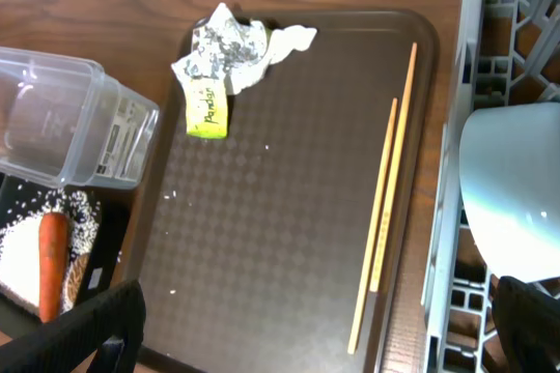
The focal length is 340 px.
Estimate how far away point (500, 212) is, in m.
0.179
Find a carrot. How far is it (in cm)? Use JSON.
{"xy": [54, 221], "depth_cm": 41.6}
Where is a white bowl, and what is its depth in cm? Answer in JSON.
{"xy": [534, 195], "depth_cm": 17.2}
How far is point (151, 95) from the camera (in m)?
0.430
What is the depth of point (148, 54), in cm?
44.5
